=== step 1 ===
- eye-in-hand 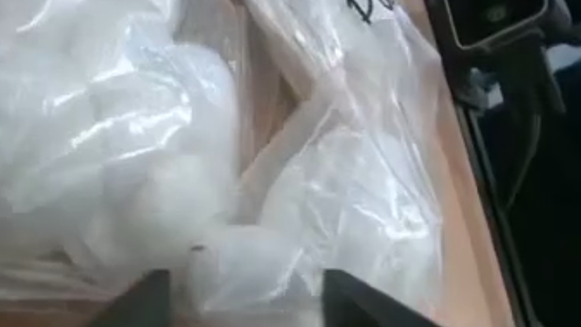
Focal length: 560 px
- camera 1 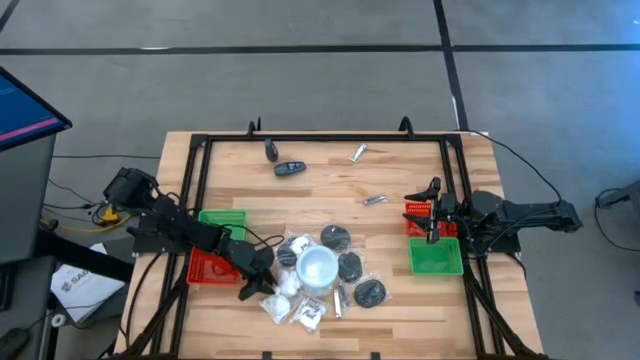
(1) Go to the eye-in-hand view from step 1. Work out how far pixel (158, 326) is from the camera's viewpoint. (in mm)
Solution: 81 millimeters from the camera.
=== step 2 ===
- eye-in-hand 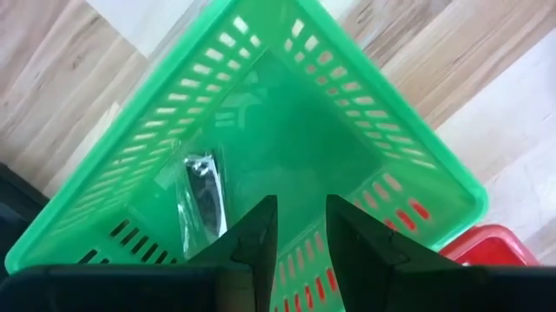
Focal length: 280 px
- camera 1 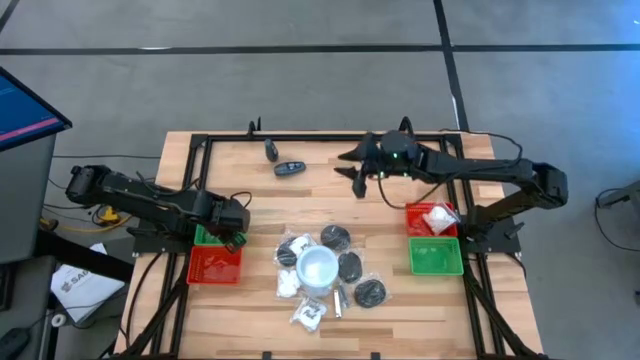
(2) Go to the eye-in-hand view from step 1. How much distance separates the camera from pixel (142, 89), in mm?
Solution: Roughly 99 millimeters.
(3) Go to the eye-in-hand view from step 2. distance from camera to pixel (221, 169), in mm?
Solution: 151 millimeters.
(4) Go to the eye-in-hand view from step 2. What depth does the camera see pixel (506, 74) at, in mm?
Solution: Maybe 138 millimeters.
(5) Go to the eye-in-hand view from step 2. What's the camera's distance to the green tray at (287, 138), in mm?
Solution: I'd estimate 148 millimeters.
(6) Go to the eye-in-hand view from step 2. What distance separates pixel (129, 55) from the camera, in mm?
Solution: I'd estimate 141 millimeters.
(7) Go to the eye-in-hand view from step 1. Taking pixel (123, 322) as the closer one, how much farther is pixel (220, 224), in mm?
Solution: About 35 millimeters.
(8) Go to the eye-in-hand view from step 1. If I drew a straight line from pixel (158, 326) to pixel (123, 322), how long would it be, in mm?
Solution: That's roughly 7 millimeters.
